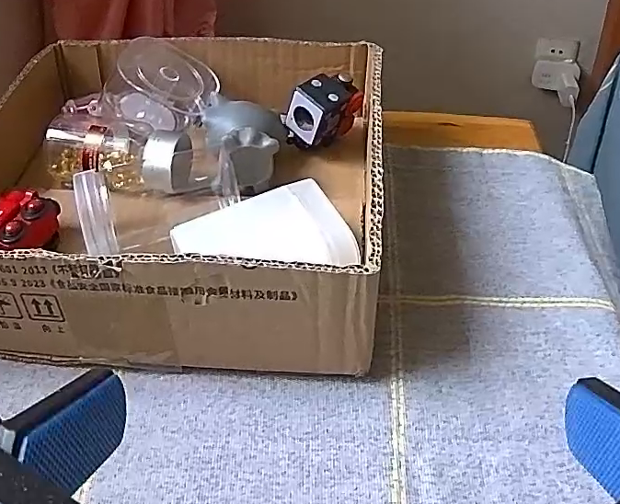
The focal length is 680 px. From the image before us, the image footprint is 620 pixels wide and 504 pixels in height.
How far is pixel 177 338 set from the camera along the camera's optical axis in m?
0.332

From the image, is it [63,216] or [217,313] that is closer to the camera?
[217,313]

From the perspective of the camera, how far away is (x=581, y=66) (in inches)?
47.57

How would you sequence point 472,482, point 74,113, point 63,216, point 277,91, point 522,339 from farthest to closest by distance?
1. point 277,91
2. point 74,113
3. point 63,216
4. point 522,339
5. point 472,482

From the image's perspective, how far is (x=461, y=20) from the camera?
3.881ft

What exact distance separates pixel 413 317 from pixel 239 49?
0.784ft

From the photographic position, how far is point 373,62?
467mm

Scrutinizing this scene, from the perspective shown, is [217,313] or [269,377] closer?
[217,313]

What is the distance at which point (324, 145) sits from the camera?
0.476 metres

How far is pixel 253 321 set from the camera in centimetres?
32.0

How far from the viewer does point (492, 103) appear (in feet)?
4.237

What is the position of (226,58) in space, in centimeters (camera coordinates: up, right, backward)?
(14.3, -6.3, -49.4)

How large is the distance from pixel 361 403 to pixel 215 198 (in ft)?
0.547

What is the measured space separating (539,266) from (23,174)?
35.5cm

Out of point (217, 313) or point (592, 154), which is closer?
point (217, 313)

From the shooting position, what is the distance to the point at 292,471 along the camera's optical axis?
1.020ft

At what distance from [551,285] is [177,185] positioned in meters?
0.239

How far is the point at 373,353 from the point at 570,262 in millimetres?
166

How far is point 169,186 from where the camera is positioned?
0.417m

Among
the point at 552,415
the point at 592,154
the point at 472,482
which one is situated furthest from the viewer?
the point at 592,154

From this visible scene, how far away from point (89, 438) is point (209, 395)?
23.1cm

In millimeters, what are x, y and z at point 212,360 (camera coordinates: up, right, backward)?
(-55, -50, -341)

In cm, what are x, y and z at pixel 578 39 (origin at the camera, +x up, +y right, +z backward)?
(39.9, 50.3, -117.8)
